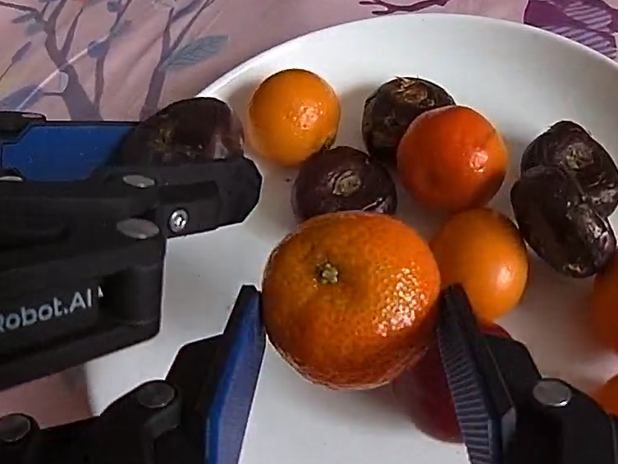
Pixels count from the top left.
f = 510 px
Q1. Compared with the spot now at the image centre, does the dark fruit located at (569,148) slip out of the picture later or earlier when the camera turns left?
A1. earlier

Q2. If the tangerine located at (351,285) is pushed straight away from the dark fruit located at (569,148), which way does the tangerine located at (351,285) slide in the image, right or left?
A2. left

